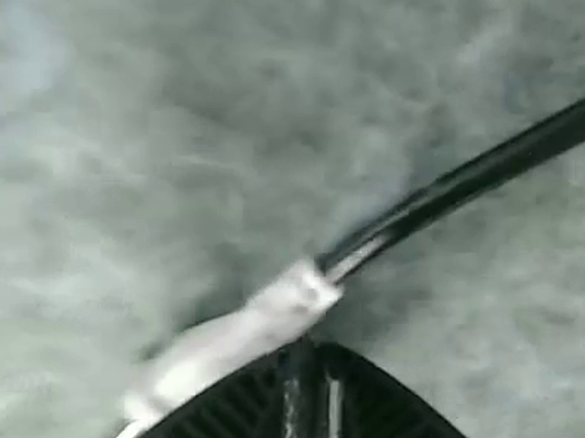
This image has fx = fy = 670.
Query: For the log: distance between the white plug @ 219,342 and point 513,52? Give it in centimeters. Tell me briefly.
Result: The segment joining the white plug @ 219,342 and point 513,52 has a length of 6.7 centimeters.
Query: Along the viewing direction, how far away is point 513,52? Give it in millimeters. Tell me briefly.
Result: Along the camera's viewing axis, point 513,52 is 90 millimeters out.
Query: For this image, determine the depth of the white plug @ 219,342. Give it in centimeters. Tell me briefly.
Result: Looking through the camera, the white plug @ 219,342 is about 11.8 centimeters away.
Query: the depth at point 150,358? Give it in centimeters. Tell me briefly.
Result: Looking through the camera, point 150,358 is about 12.4 centimeters away.
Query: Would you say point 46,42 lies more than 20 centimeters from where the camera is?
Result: No.
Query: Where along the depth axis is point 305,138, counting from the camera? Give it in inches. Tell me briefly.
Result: The range from the camera to point 305,138 is 3.9 inches.
